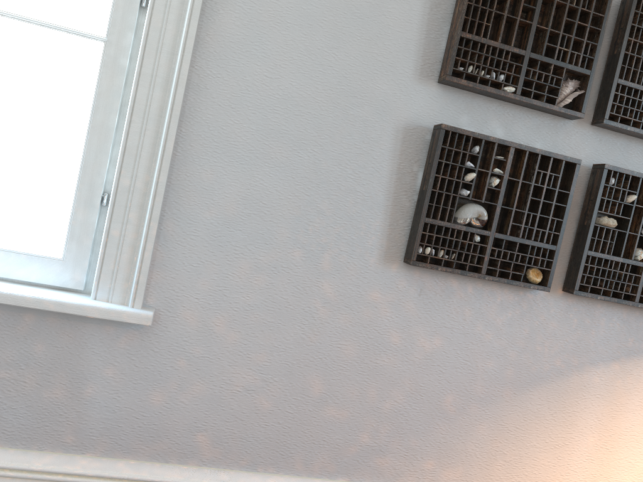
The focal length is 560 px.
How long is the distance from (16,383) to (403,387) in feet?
3.51

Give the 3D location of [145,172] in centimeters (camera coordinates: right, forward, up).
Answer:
(-46, 147, 17)

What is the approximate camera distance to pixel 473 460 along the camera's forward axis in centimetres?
175

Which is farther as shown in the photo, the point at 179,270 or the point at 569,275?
the point at 569,275

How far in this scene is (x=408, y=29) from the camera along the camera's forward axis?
1624mm

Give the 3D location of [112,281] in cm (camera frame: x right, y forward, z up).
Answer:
(-55, 147, -12)

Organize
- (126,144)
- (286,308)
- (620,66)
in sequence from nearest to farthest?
(126,144)
(286,308)
(620,66)

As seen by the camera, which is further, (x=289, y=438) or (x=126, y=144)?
(x=289, y=438)

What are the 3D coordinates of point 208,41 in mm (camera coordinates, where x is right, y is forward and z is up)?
(-306, 1503, 530)

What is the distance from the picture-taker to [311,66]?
5.15ft

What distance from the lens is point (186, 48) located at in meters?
1.45

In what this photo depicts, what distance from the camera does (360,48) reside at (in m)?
1.60

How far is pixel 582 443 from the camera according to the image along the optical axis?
6.01 ft

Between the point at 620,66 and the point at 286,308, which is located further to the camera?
the point at 620,66

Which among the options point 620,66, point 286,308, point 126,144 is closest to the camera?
point 126,144

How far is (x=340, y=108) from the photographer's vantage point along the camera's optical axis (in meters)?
1.59

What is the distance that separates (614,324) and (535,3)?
1049mm

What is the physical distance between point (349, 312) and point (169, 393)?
0.55 m

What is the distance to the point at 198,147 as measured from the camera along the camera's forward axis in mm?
1513

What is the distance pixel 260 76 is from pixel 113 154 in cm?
45

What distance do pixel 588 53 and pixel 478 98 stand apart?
358 millimetres

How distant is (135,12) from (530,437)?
5.70 ft

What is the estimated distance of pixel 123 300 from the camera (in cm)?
147
